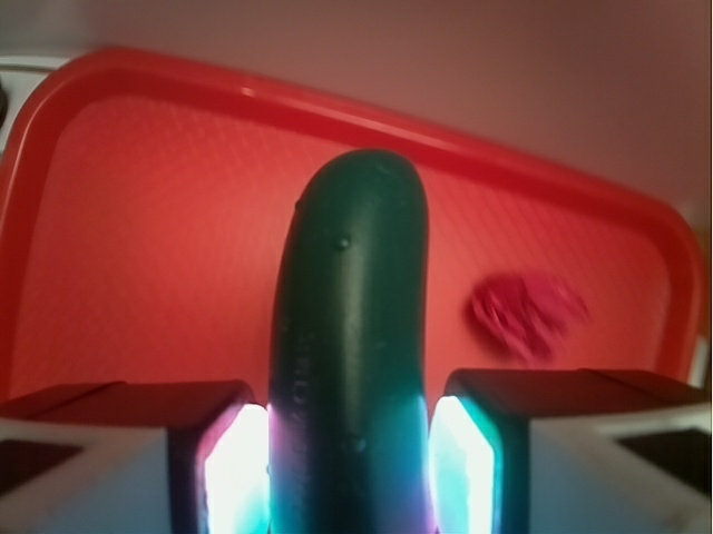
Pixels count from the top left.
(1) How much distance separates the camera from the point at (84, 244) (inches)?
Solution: 7.4 inches
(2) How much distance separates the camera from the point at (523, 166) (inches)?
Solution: 8.4 inches
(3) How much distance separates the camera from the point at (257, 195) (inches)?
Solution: 7.9 inches
